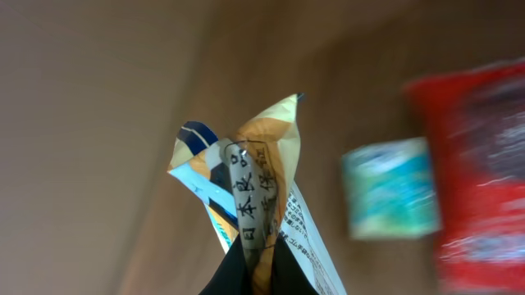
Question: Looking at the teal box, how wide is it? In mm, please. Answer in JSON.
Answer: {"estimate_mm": 73}

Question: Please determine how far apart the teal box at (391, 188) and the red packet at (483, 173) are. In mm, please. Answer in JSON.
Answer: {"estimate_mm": 62}

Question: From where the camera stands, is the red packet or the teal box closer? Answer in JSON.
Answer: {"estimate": "red packet"}

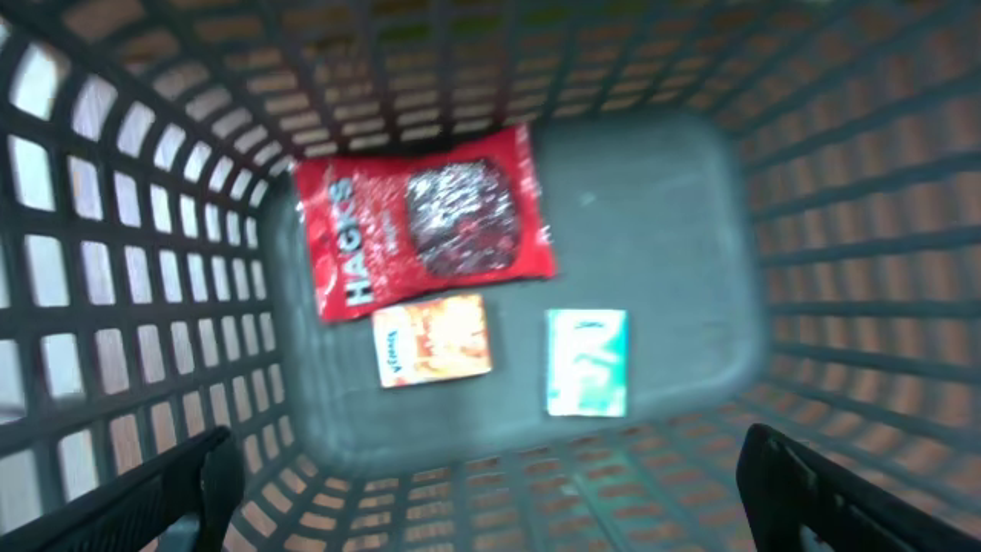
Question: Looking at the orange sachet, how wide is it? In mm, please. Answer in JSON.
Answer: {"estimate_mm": 54}

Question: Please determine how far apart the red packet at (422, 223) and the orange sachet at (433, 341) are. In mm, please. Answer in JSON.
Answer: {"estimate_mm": 80}

